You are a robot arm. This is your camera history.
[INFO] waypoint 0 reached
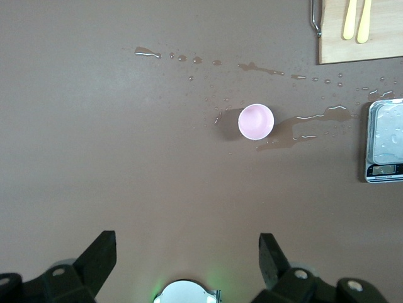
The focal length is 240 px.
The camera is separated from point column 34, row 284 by 4.2 inches.
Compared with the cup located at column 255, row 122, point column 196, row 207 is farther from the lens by 3.7 inches.
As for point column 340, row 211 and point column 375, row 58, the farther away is point column 340, row 211.
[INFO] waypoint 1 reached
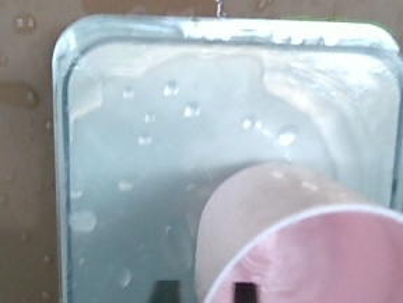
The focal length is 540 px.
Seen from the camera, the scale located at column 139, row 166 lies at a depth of 8.4 inches.
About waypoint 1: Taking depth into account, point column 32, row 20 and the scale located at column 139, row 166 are 3.2 inches apart.
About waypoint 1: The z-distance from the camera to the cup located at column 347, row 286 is 8.5 inches.
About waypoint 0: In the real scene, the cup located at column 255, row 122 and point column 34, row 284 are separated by 20.6 inches, point to point.
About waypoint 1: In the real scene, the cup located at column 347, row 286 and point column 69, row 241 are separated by 4.4 inches, point to point.
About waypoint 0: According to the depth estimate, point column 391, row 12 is 20.9 inches from the camera.
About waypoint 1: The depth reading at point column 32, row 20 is 9.2 inches.
